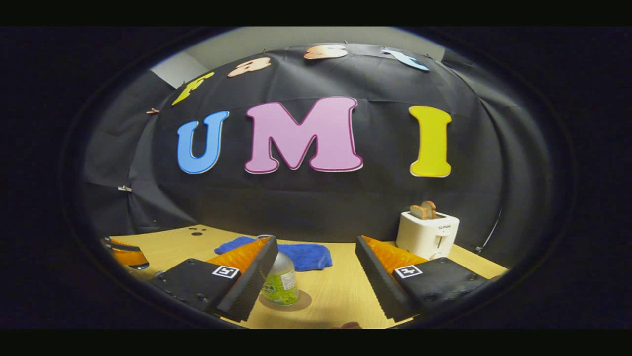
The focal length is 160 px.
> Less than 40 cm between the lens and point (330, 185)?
nope
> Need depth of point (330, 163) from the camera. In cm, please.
~48.7 cm
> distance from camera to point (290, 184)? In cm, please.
~51.5 cm
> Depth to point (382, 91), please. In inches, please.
~17.5 in
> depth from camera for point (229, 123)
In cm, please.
~50.0 cm
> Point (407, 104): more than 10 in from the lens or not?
yep
